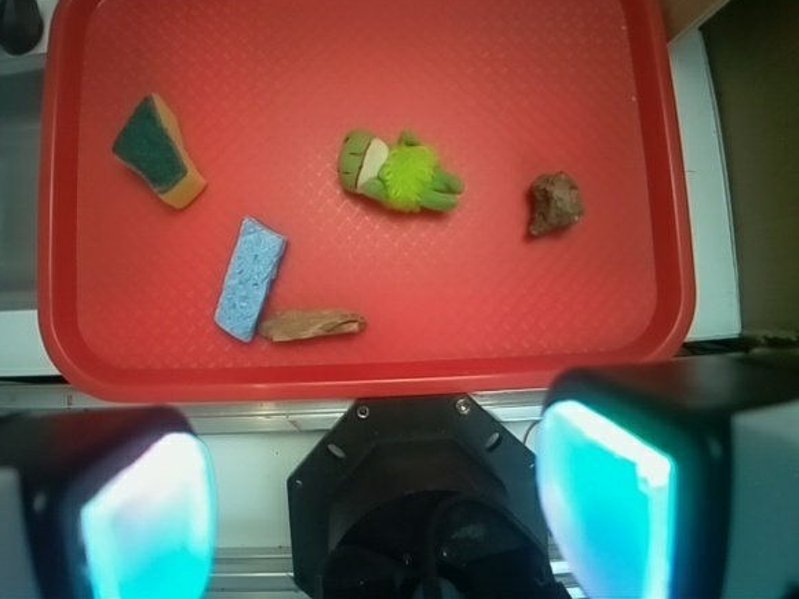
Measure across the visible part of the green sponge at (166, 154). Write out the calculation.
Real size ≈ 5.7 cm
Edge pixels: (130, 118), (202, 190)
Apparent size = √((202 - 130)² + (190 - 118)²) = 102 px
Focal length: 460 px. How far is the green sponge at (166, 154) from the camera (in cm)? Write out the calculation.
Depth = focal length · real size / apparent size = 460 · 5.7 / 102 = 25.7 cm
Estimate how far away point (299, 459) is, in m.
0.274
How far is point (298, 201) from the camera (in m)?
0.282
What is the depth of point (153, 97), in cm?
25.6
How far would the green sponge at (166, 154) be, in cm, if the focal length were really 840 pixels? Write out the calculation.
Depth = focal length · real size / apparent size = 840 · 5.7 / 102 = 46.9 cm
